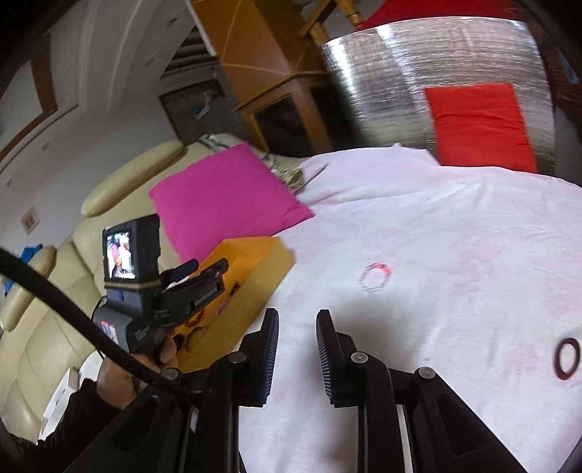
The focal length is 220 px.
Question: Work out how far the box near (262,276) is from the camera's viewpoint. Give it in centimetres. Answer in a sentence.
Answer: It's roughly 36.2 centimetres from the lens.

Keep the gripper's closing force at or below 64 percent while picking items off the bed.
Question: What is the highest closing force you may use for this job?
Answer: 64 percent

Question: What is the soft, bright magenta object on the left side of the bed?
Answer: pillow

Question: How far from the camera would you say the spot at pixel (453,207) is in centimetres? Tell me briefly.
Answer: Looks like 35.2 centimetres.

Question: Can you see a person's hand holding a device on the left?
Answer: yes

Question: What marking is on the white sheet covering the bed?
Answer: faint, scattered floral print

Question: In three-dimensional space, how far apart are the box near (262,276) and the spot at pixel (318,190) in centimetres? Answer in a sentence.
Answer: That's roughly 37.9 centimetres.

